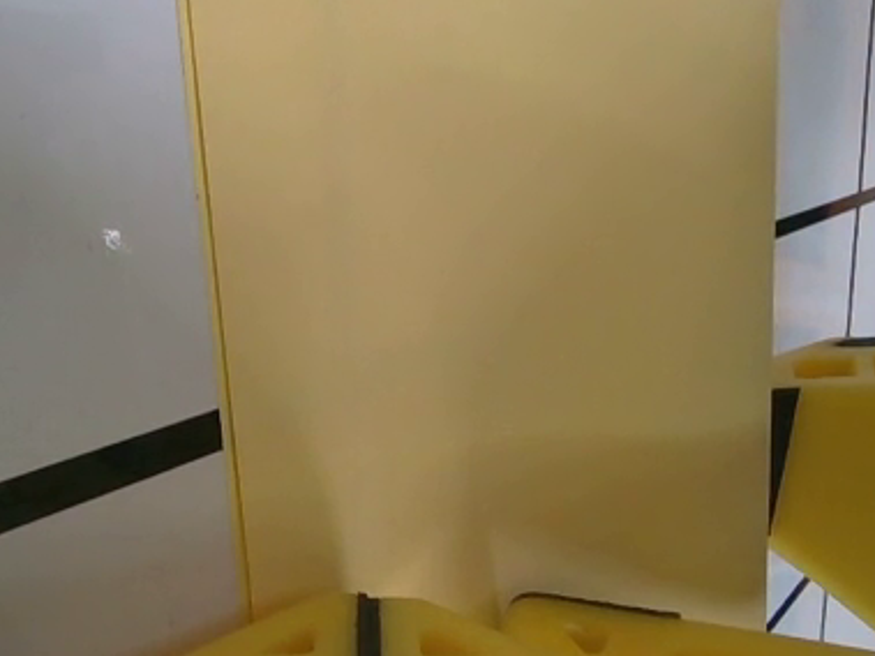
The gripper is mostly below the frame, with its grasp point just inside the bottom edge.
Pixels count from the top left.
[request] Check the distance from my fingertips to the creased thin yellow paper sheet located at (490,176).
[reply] I'd put it at 0.054 meters.
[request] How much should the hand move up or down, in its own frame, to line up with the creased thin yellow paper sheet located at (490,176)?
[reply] Go 0.039 meters up.
